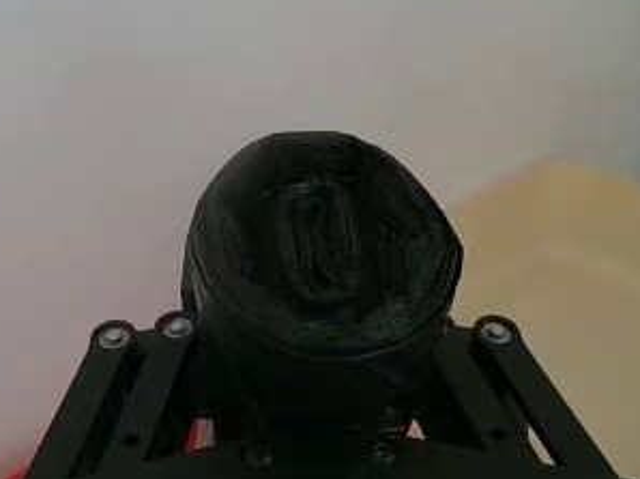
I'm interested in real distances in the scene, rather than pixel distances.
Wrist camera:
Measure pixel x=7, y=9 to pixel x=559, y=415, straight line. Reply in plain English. Pixel x=7, y=9 and pixel x=559, y=415 sit about 10.5 inches from each other.
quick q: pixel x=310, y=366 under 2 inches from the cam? No.
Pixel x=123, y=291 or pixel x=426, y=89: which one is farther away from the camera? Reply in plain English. Of pixel x=123, y=291 and pixel x=426, y=89, the one with the larger depth is pixel x=426, y=89.
